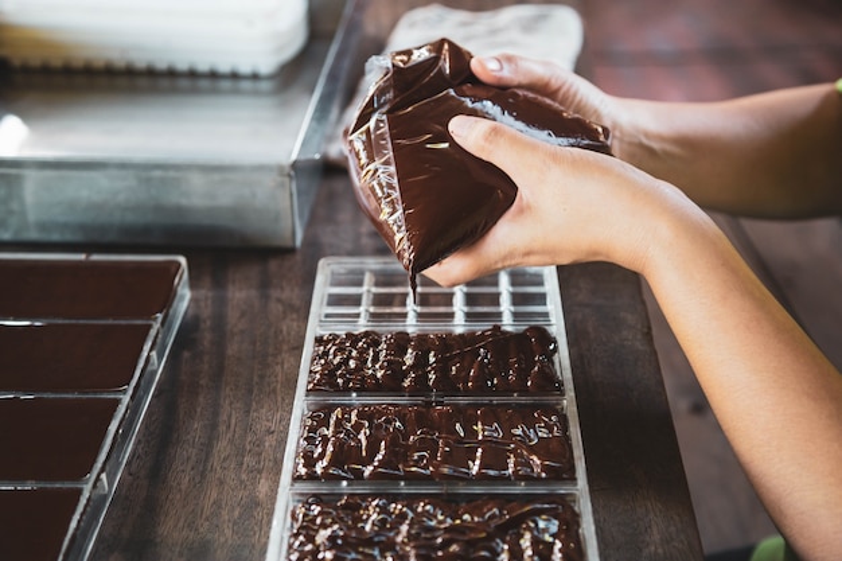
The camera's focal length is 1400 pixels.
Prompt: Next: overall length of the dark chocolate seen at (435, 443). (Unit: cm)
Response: 15.3

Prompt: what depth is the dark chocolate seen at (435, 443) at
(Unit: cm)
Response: 79.4

